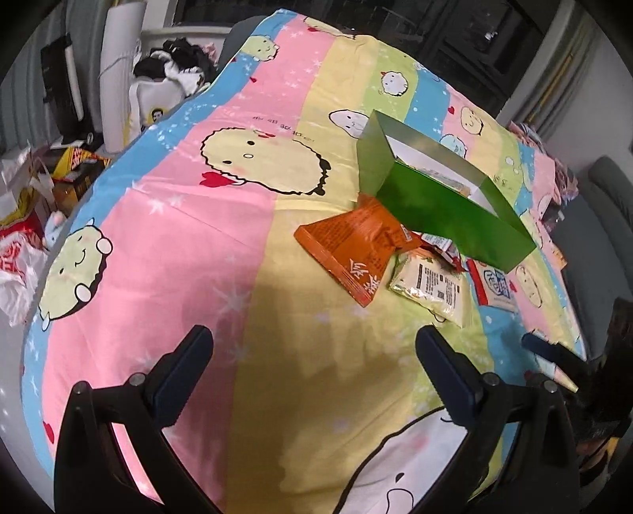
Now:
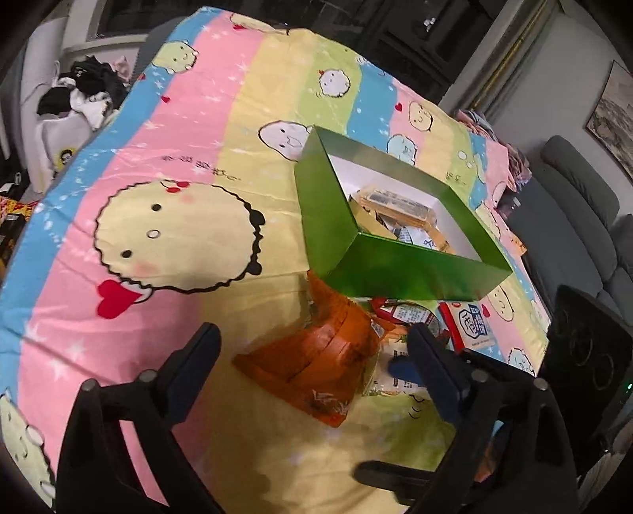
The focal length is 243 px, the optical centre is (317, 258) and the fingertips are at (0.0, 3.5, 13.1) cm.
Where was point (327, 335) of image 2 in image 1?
[364, 215]
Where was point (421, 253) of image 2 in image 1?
[448, 194]
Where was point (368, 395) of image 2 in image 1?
[394, 291]
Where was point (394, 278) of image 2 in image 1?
[426, 216]
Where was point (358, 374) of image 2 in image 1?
[388, 259]
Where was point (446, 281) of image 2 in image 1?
[473, 236]
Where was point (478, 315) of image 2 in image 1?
[502, 281]
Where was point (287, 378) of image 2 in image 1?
[332, 249]
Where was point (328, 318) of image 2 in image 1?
[367, 207]
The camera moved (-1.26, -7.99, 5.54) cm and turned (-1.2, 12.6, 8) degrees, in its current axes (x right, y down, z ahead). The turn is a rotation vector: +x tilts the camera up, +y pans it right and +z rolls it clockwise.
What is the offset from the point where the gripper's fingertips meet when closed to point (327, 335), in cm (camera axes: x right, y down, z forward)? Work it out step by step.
Match in image 1: (364, 215)
Lens distortion: small
With the camera's turn undone = (364, 215) rotated by (1.2, -12.6, -8) degrees = (304, 208)
Parallax in y = 208 - 335 = -127 px
Pixels from centre = 208 - 258 = -50 px
Depth = (focal length × move down - pixels from centre × move ahead) / parallax = (243 × (-7.99) - (-50) × 5.54) / (-127) = (-1941.57 - (-277)) / (-127) = -1664.57 / (-127) = 13.1 cm
Right of the camera ≈ 0.5 cm
Down from the camera ≈ 4.3 cm
From the fingertips = (right, down, depth) - fingertips = (0.5, 4.3, 13.1) - (0.0, 3.5, 13.1) = (0.5, 0.8, 0.0) cm
Between the fingers? yes
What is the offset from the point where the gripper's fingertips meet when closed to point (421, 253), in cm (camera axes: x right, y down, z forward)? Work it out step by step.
Match in image 1: (448, 194)
Lens distortion: too large to triangulate
Depth by eye ≈ 17.0 cm
Right of the camera ≈ 7.8 cm
Down from the camera ≈ -0.4 cm
From the fingertips = (right, down, depth) - fingertips = (7.8, -0.4, 17.0) - (0.0, 3.5, 13.1) = (7.8, -3.9, 3.9) cm
Between the fingers? no
